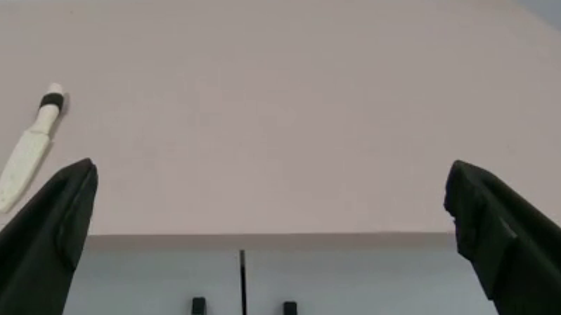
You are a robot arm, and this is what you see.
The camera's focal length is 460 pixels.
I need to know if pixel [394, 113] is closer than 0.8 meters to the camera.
yes

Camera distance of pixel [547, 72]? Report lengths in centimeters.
About 50.7 centimeters from the camera.

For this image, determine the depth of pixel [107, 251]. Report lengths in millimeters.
Roughly 308 millimeters from the viewpoint.

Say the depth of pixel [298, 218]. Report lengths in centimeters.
32.1 centimeters or so.

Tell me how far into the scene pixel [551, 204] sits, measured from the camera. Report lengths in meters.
Depth: 0.344 meters.

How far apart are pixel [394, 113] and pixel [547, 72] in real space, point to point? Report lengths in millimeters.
Close to 196 millimeters.

